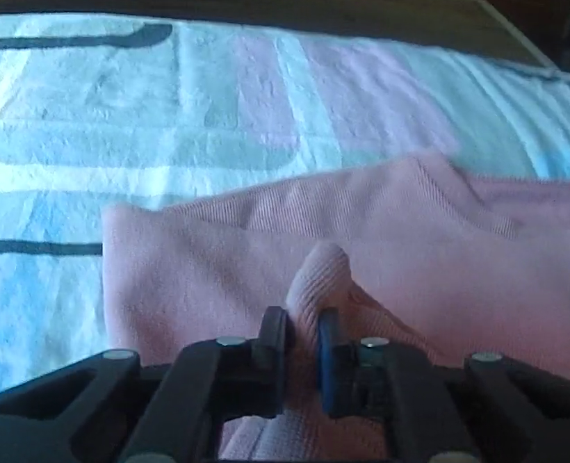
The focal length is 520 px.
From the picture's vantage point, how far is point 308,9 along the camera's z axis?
56.74 inches

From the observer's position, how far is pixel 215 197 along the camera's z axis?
0.272 meters

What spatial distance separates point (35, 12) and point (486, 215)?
143.8cm

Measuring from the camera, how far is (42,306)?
0.714ft

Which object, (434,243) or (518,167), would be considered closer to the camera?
(434,243)

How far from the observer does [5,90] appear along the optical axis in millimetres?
329

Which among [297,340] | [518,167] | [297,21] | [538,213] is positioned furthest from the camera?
[297,21]

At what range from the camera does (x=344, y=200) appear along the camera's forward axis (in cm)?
28.4

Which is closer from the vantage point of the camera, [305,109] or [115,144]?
[115,144]

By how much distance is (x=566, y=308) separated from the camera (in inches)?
9.44

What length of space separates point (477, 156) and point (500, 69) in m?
0.167

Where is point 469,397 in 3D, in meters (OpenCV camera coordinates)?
(0.034, 0.031, 0.088)

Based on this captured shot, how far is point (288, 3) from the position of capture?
145.6cm

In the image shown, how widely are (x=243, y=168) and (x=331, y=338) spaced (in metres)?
0.194

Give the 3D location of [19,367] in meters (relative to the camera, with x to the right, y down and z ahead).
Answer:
(-0.112, 0.059, 0.194)

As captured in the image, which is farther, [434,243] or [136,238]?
[434,243]

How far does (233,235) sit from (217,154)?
70 millimetres

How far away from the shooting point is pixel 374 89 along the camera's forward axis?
39.2 cm

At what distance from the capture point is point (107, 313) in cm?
21.0

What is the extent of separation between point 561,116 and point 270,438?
0.402m

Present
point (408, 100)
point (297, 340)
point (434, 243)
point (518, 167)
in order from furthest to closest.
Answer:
point (408, 100) → point (518, 167) → point (434, 243) → point (297, 340)

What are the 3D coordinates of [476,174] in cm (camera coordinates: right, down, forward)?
(12.8, -3.7, 33.0)

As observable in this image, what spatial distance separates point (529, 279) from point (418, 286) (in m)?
0.066
